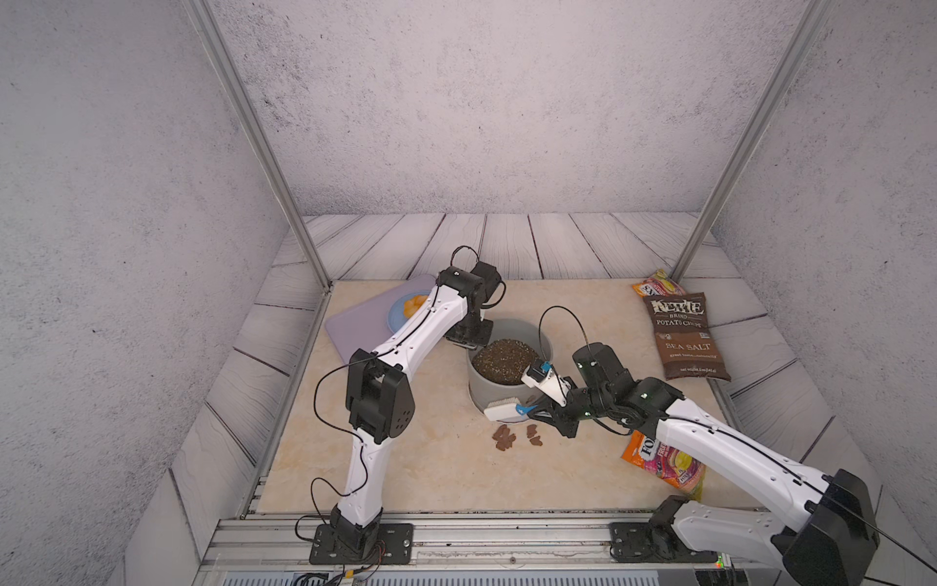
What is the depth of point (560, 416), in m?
0.655
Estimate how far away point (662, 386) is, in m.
0.566
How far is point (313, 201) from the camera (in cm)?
104.4
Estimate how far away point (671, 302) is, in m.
1.115
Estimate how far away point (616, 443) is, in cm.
88.2
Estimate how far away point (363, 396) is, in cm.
56.6
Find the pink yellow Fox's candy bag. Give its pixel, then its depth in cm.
(676, 468), 81.7 cm
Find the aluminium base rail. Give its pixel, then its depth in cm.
(629, 541), 74.3 cm
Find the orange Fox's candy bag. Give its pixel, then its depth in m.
(660, 285), 1.177 m
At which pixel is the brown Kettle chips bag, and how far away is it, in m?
(685, 346), 1.034 m
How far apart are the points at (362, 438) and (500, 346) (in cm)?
45.6
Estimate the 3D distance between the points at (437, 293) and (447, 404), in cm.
42.3
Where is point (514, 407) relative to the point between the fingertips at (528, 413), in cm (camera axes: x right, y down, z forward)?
-2.6, -0.6, 2.0
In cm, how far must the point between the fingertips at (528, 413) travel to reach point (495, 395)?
8.6
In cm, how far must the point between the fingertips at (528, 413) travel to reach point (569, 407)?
11.4
